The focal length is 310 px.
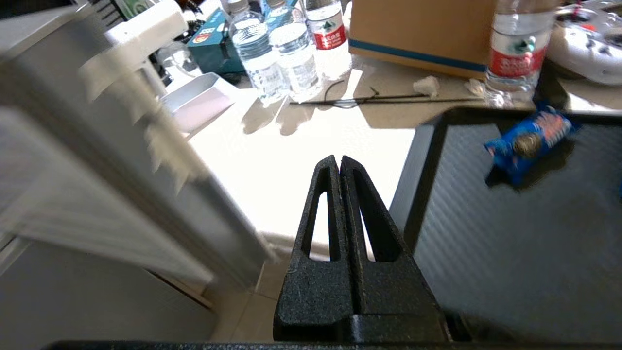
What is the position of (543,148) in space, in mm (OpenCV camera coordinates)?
(261, -32, 349)

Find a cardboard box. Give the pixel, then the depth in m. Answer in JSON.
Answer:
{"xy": [418, 29], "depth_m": 0.469}

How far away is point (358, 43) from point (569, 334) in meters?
0.466

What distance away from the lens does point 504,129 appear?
386 mm

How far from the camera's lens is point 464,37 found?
445 mm

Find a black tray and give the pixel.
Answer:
(510, 214)

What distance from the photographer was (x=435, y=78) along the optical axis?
19.32 inches

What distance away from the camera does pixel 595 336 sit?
253 millimetres

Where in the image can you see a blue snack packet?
(527, 143)

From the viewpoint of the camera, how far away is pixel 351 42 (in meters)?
0.532

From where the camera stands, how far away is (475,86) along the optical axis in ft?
1.535

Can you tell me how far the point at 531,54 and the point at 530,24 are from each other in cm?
3.8

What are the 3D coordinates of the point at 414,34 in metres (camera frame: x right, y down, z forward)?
(0.158, -0.219, 0.477)

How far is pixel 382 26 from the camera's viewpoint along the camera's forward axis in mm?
489

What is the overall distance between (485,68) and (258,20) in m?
0.374

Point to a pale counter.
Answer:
(291, 160)

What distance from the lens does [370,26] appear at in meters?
0.499
